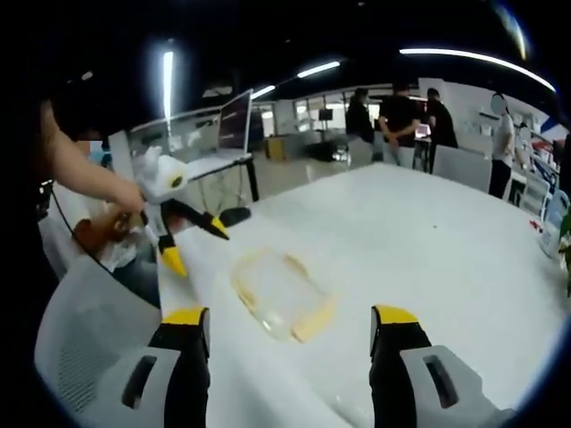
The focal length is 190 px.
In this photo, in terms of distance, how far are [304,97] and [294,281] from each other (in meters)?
5.640

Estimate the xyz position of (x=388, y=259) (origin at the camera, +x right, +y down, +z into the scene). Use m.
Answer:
(0.190, 0.075, 0.318)

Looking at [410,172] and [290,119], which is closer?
[410,172]

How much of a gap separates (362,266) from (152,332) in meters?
0.375

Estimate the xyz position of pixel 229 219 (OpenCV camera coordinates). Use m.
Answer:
(-0.160, 0.001, 0.496)

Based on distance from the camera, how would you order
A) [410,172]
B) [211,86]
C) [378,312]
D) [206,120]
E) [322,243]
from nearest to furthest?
[378,312] < [322,243] < [410,172] < [211,86] < [206,120]

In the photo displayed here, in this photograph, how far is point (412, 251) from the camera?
12.68 inches

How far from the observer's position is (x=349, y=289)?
0.272 m

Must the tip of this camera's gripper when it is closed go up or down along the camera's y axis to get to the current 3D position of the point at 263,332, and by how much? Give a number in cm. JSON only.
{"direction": "down", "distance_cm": 9.6}

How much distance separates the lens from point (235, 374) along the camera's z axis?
16.3cm

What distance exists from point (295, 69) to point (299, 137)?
1.997 m

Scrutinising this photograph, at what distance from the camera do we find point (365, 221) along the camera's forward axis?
17.77 inches

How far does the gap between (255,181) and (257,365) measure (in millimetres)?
783

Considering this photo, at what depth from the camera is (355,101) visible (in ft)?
7.499

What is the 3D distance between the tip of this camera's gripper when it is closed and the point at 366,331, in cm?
14.8

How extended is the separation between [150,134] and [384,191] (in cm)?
557.3

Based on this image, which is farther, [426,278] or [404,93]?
[404,93]

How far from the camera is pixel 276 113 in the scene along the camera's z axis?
490.9cm

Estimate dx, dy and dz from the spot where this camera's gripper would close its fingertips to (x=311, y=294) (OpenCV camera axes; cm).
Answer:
(2.4, 6.0, 14.5)

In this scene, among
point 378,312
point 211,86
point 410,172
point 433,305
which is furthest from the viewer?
point 211,86

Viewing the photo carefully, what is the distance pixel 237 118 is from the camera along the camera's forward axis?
62.2cm

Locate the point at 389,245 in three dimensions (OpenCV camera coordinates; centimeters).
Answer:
(21.1, 5.5, 35.3)

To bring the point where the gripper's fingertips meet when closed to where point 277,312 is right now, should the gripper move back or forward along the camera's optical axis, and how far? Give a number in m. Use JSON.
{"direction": "forward", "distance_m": 0.121}

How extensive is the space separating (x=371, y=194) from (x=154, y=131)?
18.037 ft

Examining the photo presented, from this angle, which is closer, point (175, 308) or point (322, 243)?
point (175, 308)

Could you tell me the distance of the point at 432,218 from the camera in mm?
423

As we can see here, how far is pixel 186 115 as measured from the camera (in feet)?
13.099
